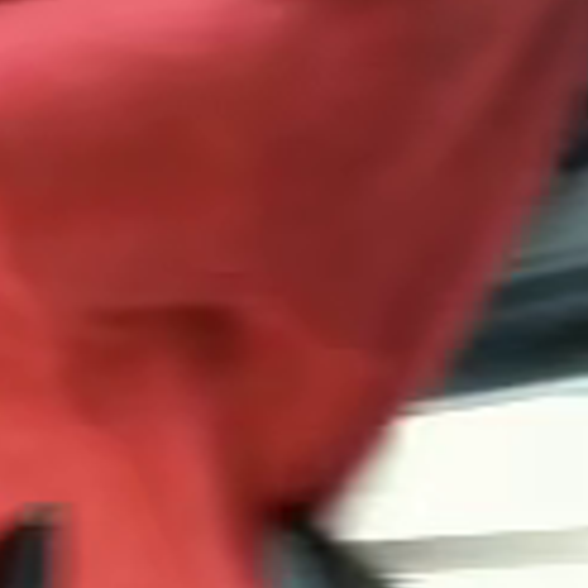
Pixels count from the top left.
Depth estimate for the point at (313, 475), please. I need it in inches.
It's about 6.3 in away.
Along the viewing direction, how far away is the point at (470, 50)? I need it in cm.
Somewhere near 13.1 cm.
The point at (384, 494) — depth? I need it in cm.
The camera is 18.9 cm from the point at (384, 494).
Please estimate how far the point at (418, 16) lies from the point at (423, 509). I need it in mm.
roughly 90 mm
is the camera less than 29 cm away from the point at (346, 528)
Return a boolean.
True
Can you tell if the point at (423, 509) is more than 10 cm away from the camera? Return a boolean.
True
